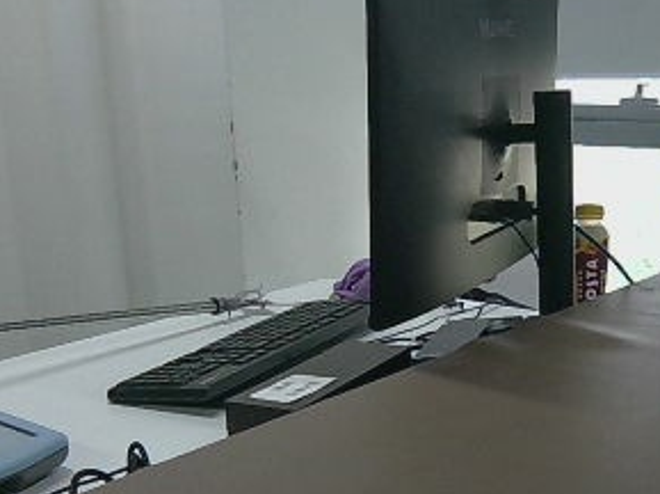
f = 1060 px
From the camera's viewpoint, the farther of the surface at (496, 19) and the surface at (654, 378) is the surface at (496, 19).
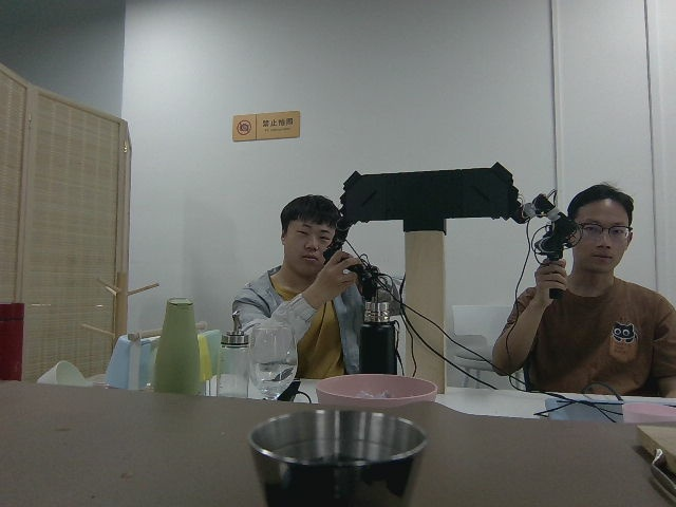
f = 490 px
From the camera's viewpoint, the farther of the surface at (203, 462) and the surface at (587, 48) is the surface at (587, 48).
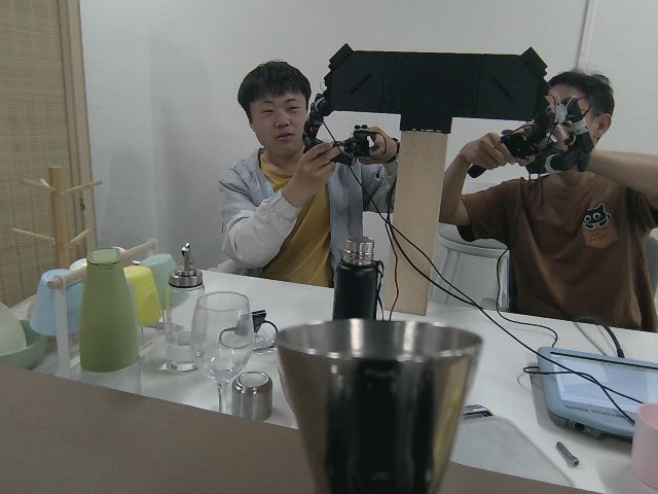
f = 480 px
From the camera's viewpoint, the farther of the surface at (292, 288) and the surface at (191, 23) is the surface at (191, 23).
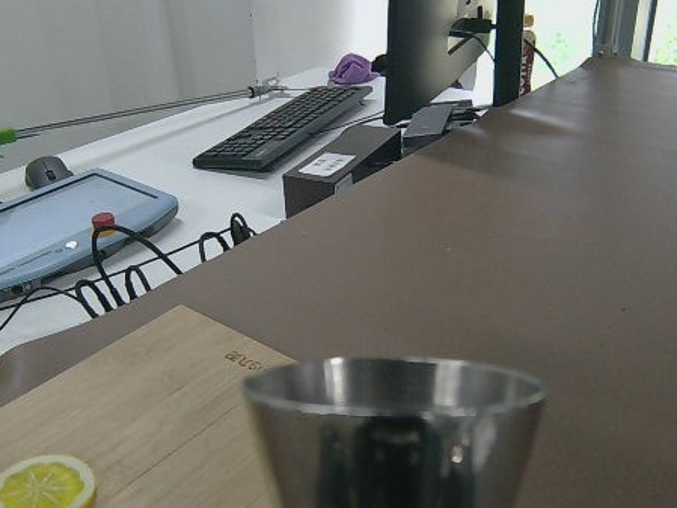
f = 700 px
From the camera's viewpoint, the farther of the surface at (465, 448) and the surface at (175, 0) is the surface at (175, 0).
